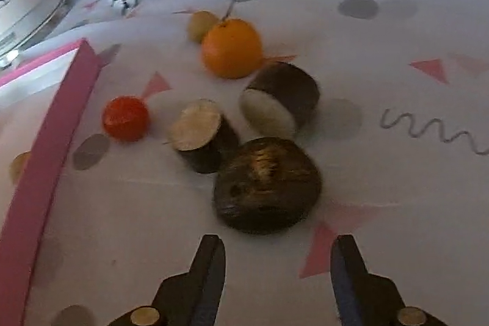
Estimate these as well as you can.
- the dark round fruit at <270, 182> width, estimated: 5cm.
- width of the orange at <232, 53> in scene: 4cm.
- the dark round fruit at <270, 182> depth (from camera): 15cm.
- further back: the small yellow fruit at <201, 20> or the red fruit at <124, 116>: The small yellow fruit.
